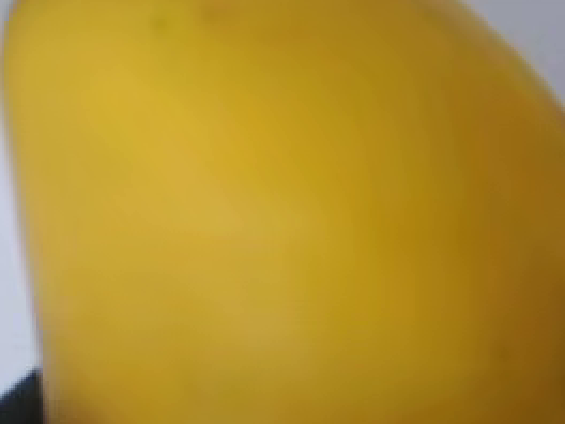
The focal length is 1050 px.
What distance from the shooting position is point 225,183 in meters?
0.081

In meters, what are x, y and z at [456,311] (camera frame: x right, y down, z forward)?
(0.013, 0.007, 0.078)

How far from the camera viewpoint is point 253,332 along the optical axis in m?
0.079

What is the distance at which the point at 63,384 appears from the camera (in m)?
0.094

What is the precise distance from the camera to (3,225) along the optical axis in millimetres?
216

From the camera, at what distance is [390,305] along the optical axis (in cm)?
7.8

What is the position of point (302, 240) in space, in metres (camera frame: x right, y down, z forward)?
(0.002, 0.002, 0.079)

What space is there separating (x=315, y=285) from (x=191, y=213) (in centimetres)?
1.2

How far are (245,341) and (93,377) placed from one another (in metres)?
0.017

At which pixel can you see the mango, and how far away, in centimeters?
(332, 322), 7.8 centimeters

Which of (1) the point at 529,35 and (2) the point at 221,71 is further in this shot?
(1) the point at 529,35

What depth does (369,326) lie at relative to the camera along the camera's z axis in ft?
0.254

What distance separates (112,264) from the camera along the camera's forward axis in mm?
87

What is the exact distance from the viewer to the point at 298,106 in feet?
0.267

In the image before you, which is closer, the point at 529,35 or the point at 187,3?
the point at 187,3
